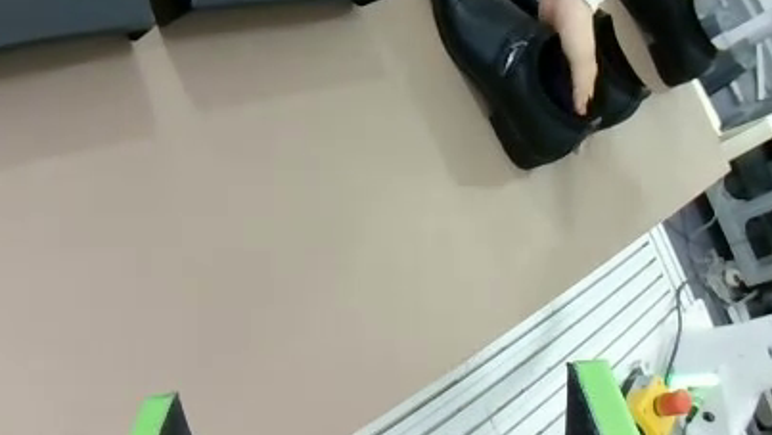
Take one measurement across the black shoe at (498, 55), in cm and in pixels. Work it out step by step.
Real size ≈ 10.3 cm
Opposite edges: (465, 75), (546, 28)
Apparent size = √((546 - 465)² + (75 - 28)²) = 94 px
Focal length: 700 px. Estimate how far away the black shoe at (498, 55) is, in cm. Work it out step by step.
Distance from the camera = focal length · real size / apparent size = 700 · 10.3 / 94 = 76.7 cm
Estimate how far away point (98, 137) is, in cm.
50.2
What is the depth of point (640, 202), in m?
0.876
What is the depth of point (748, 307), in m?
2.575
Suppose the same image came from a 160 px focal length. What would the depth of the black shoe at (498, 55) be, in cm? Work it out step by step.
Distance from the camera = focal length · real size / apparent size = 160 · 10.3 / 94 = 17.5 cm
